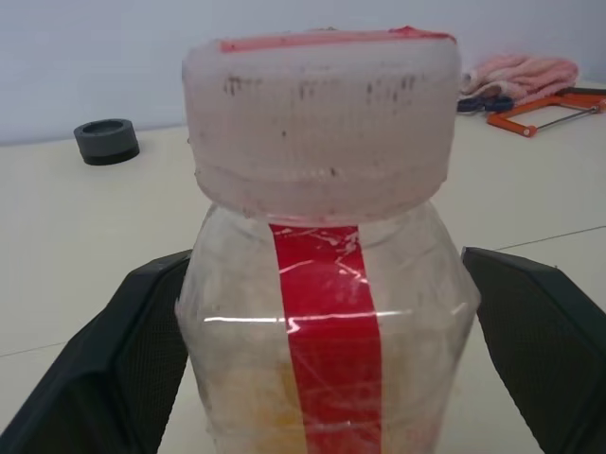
Input: From this vantage point, how far off is the point at (566, 117), in cm? A rough figure will do. Spell it out.
Output: Fifty-two centimetres
Input: How far away from the viewer does the point at (562, 91) sit, in cm? A rough figure will do. Spell it out.
Output: Fifty-nine centimetres
Input: Which one is farther, camera-wise: the point at (474, 102) or the point at (496, 278)?
Output: The point at (474, 102)
Input: Find the difference in distance from the camera, the point at (468, 255) versus the point at (111, 333). Answer in cm. A rough figure will do. Spell it out.
Output: Four centimetres
